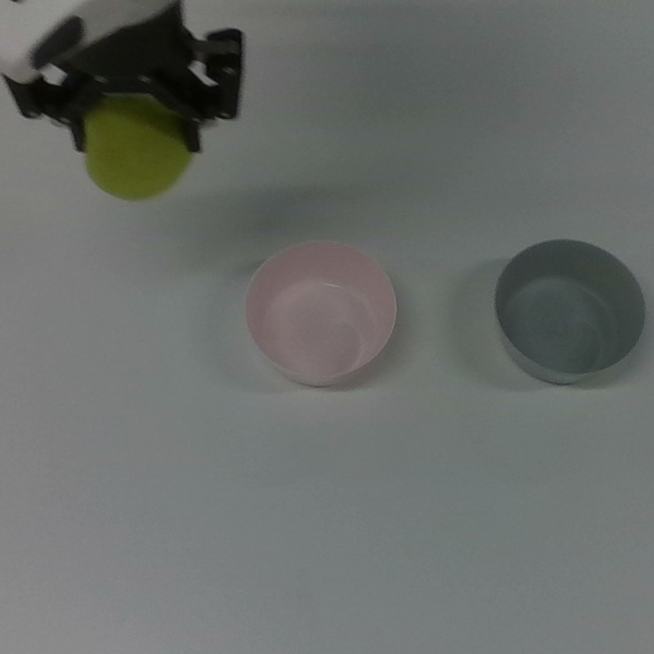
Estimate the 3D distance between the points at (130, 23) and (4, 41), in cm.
7.7
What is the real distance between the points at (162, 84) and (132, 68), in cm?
5.0
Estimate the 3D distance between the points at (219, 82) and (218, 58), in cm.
1.6
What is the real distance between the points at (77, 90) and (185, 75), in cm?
6.8
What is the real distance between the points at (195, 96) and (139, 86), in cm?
5.5
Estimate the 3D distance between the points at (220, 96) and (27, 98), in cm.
11.7
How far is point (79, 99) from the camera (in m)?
0.68
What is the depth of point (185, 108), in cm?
70.5
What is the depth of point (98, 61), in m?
0.62
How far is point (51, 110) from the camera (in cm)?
71.0
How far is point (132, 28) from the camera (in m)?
0.59
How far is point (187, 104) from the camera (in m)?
0.70
